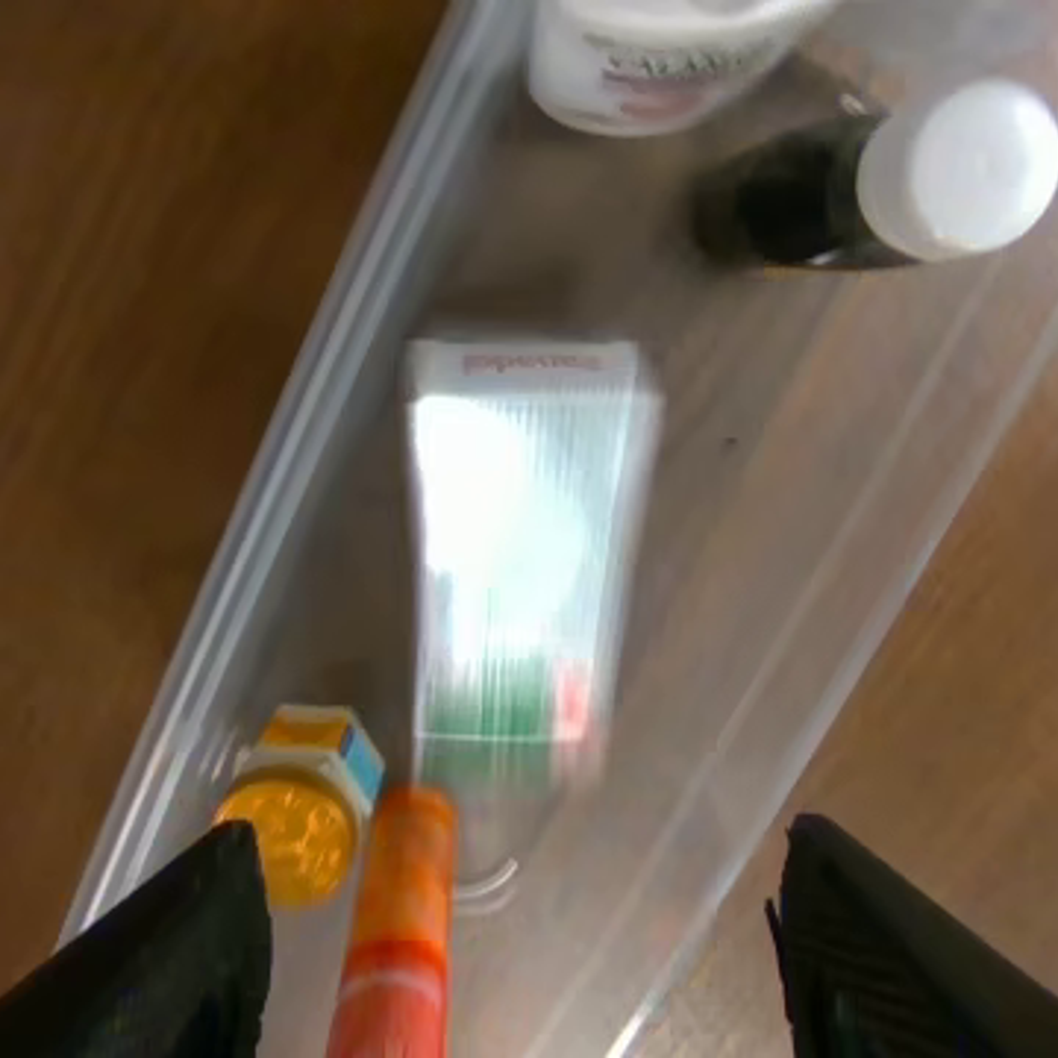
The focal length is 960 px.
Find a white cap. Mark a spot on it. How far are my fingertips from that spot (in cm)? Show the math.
Where the fingertips would meet: at (522, 869), depth: about 9.5 cm
White cap: at (962, 160), depth: about 16.6 cm
Ahead = object depth - fingertip depth = 16.6 - 9.5 = 7.1 cm
Right of the fingertips: about 7.6 cm
Down from the fingertips: about -9.9 cm
Distance = sqrt(ahead^2 + right^2 + down^2) = sqrt(7.1^2 + 7.6^2 + (-9.9)^2) = 14.4 cm
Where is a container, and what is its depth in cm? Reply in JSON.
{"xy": [844, 380], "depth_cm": 29.1}
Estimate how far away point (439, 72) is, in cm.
26.7
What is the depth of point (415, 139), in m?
0.271
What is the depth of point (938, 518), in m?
0.303
